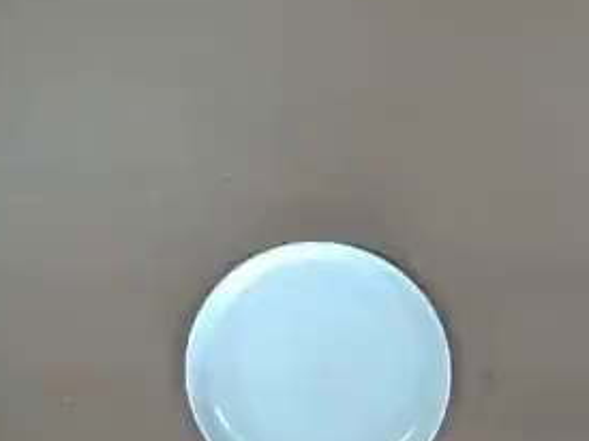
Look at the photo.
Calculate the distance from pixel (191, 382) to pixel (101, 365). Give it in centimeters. 7.1
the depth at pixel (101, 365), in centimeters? 60.8
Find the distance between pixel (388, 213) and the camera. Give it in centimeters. 58.3
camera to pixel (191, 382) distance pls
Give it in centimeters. 58.3
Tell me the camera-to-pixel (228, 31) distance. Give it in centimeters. 59.1
